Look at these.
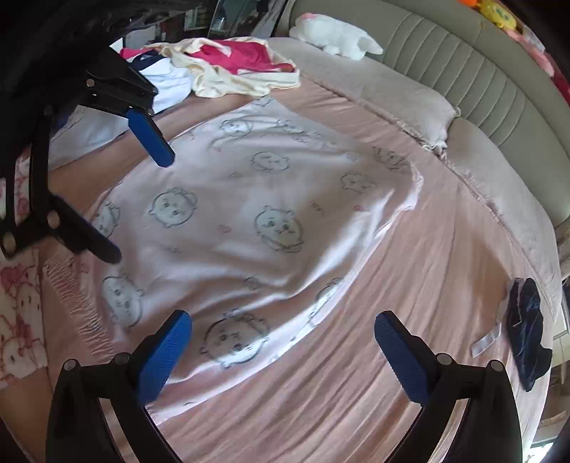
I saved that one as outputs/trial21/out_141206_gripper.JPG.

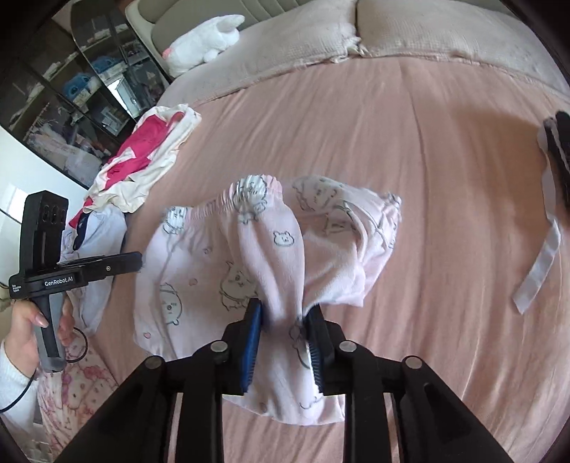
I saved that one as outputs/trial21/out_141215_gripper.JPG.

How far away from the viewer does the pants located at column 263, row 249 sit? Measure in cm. Approx. 12.2 cm
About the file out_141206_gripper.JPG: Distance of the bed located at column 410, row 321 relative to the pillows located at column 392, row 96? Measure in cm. Approx. 48.1 cm
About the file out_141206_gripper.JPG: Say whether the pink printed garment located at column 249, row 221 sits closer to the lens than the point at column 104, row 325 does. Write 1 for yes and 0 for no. 0
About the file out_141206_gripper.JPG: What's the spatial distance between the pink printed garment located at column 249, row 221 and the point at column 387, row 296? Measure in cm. Approx. 13.9 cm
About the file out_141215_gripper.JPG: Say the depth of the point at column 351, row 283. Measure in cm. Approx. 11.5 cm
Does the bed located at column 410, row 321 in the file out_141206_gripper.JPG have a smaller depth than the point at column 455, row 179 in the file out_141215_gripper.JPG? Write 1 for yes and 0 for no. 0
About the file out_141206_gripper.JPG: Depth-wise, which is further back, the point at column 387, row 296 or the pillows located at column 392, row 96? The pillows located at column 392, row 96
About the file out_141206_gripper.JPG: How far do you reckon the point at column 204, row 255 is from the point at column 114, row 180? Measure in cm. Approx. 14.9 cm
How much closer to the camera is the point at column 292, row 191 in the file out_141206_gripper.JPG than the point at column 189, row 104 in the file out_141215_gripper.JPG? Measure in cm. 23.3 cm
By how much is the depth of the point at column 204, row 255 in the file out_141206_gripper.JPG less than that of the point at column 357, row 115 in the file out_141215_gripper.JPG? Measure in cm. 4.4 cm
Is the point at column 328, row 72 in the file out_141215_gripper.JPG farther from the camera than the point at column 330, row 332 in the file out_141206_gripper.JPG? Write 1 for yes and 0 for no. 1
